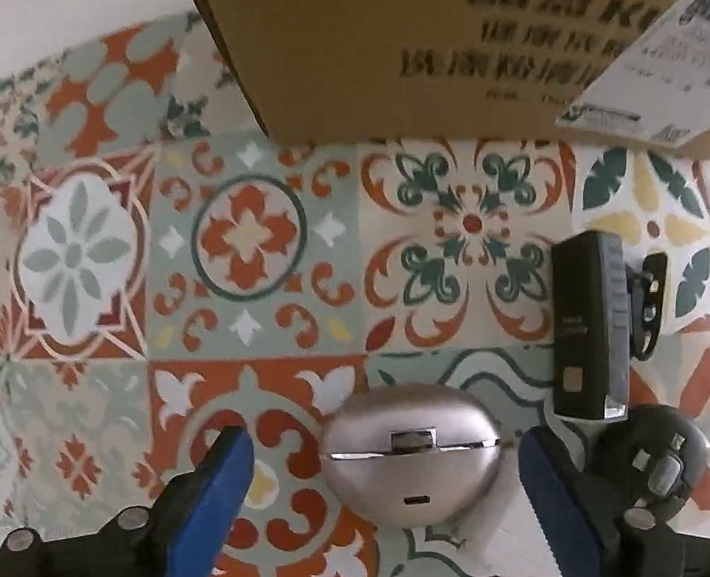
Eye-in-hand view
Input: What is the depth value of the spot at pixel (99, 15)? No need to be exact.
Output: About 21 cm from the camera.
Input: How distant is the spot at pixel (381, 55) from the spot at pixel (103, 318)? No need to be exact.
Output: Close to 16 cm.
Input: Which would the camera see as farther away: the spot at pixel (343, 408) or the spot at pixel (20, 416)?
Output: My answer is the spot at pixel (20, 416).
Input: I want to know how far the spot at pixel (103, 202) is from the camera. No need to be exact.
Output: Estimated at 18 cm.
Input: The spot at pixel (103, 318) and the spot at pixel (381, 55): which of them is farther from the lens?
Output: The farther one is the spot at pixel (103, 318).
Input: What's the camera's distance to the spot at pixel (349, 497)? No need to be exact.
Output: Estimated at 13 cm.
